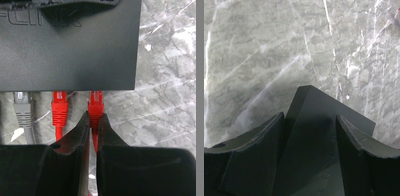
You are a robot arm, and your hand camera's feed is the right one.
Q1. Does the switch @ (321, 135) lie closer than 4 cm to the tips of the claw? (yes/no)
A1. yes

